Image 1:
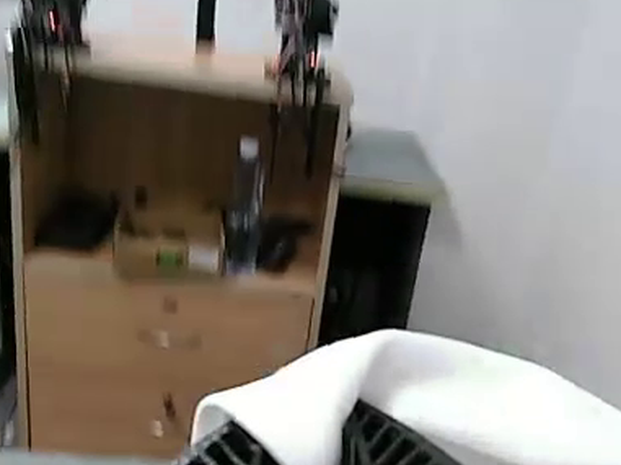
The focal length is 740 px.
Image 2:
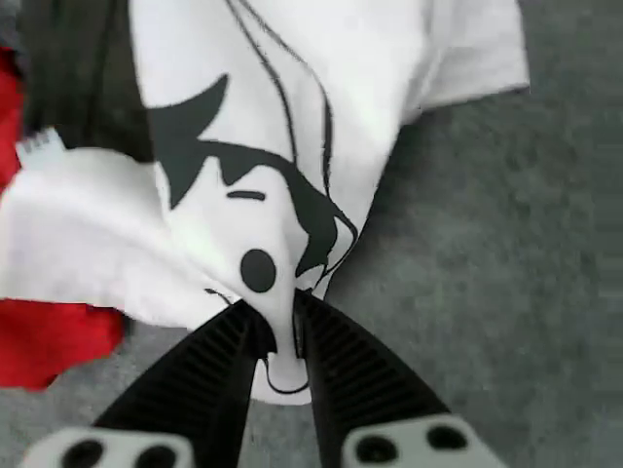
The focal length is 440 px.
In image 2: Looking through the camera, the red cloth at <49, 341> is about 20 cm away.
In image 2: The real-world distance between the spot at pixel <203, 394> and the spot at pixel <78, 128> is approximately 16 cm.
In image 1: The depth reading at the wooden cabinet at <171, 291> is 129 cm.
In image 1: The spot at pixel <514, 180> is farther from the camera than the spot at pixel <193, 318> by 40 cm.
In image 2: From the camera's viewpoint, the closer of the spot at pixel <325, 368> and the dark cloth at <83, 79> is the spot at pixel <325, 368>.
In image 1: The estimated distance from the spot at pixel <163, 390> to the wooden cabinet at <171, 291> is 19 cm.
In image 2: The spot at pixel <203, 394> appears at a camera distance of 9 cm.
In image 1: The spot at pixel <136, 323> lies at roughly 130 cm from the camera.
